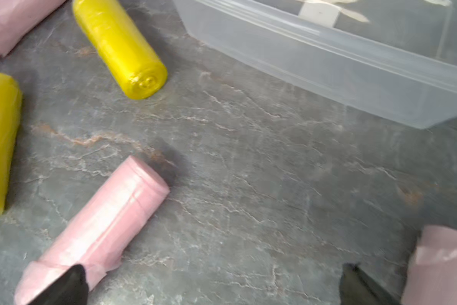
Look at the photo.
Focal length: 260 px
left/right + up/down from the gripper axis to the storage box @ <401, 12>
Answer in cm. right by 21.2 cm; up by 7.5 cm
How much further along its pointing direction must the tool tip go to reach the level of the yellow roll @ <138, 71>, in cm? 19.1 cm
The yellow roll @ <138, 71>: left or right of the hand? left
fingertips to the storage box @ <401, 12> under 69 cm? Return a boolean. true
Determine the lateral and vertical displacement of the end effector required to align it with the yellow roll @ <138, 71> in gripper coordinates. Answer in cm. left by 7.2 cm; up by 2.8 cm
